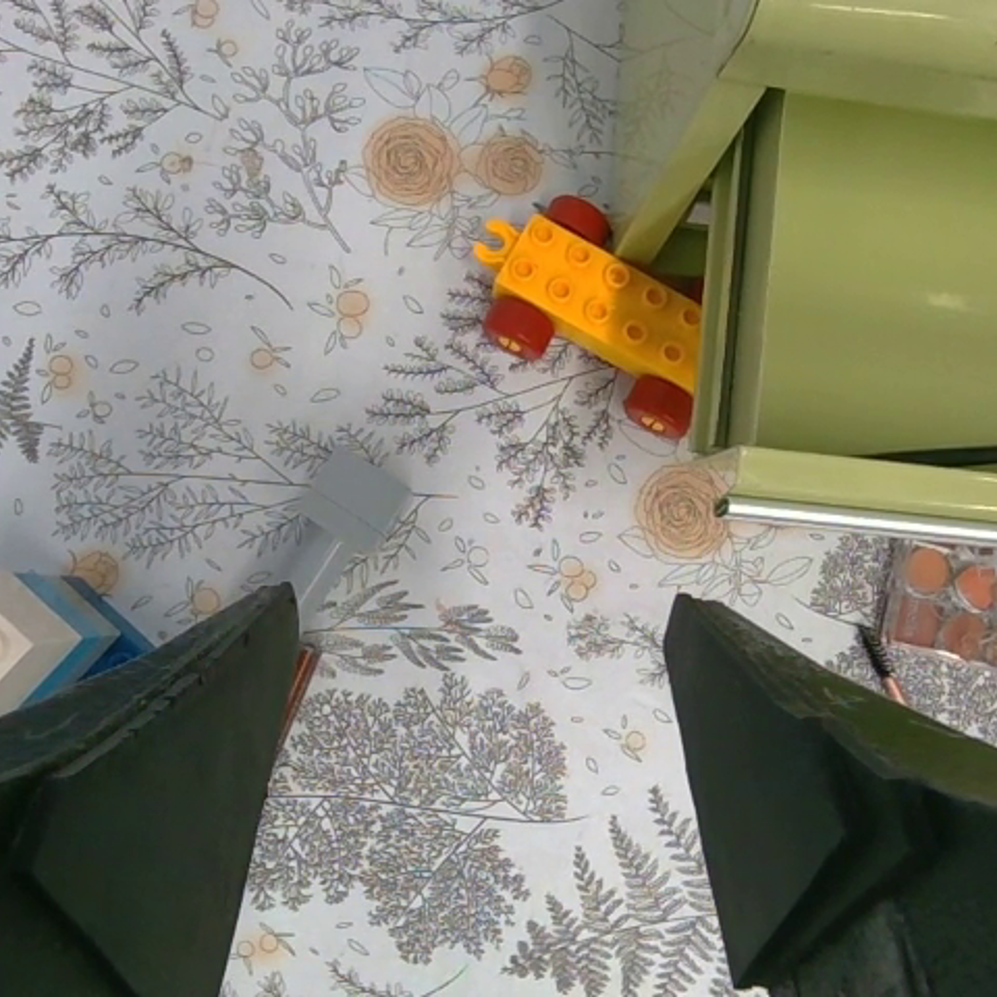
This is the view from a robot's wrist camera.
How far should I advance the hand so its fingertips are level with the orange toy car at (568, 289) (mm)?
about 197 millimeters

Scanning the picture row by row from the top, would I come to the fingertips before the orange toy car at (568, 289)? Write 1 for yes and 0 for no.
0

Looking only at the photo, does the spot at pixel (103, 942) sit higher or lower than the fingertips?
lower

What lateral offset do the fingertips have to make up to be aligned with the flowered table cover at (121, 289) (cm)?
left 14.5 centimeters

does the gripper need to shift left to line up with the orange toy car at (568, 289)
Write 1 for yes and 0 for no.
0

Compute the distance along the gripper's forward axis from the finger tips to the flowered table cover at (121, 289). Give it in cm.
about 21.3 centimeters

